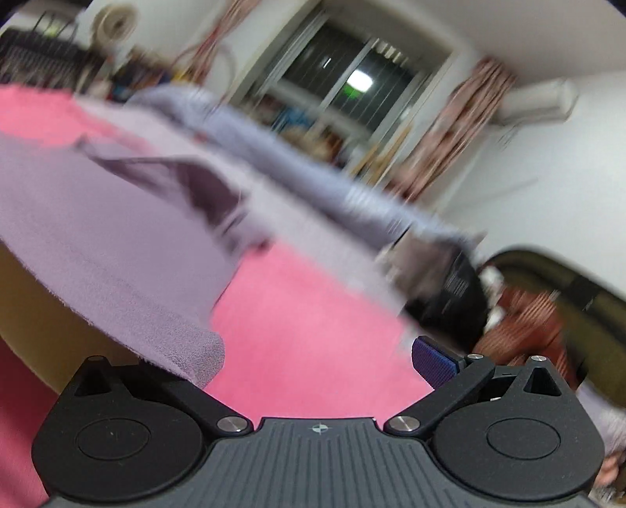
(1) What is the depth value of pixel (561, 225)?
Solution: 119 cm
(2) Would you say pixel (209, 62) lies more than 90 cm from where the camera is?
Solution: yep
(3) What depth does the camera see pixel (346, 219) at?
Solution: 110 cm
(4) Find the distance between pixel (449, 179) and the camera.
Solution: 240 cm
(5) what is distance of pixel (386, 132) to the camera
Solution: 293 cm
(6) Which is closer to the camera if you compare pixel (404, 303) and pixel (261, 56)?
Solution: pixel (404, 303)
